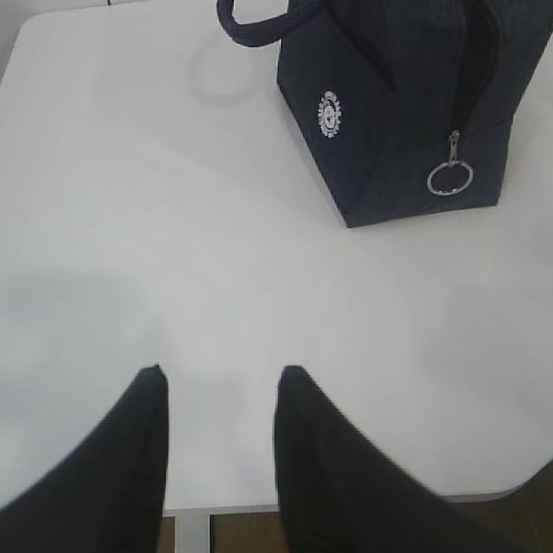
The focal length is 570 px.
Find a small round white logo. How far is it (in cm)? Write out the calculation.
Location: (331, 115)
Opposite edges: (329, 91), (329, 137)
Size in pixels = 137 - 91 = 46 px
True size ≈ 3.4 cm
Distance from the camera = focal length * true size / size in pixels = 570 * 3.4 / 46 = 42.1 cm
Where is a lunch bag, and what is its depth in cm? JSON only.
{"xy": [394, 137], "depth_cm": 36.6}
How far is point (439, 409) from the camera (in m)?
0.35
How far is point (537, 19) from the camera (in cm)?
32.5
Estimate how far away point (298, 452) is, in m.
0.09
